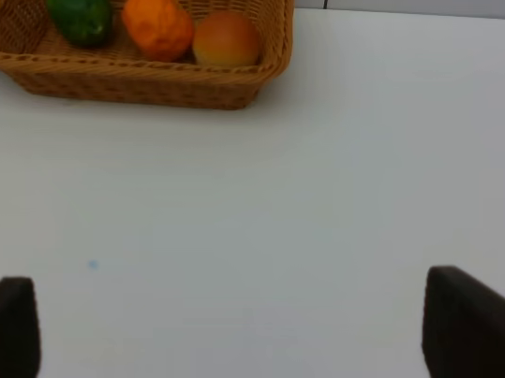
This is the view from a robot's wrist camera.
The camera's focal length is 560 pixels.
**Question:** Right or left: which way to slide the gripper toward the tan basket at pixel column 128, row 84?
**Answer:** Left.

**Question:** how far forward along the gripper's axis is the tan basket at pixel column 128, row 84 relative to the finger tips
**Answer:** 37.1 centimetres.

